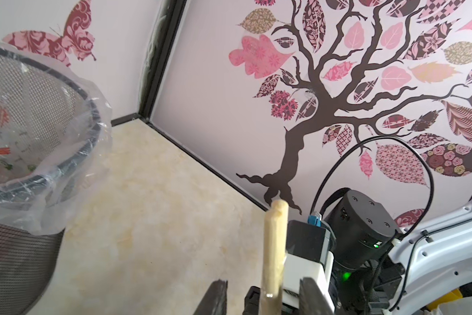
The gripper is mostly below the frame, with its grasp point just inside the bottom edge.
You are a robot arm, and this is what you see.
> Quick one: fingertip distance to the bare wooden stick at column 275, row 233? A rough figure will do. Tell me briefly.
Distance is 25 mm.
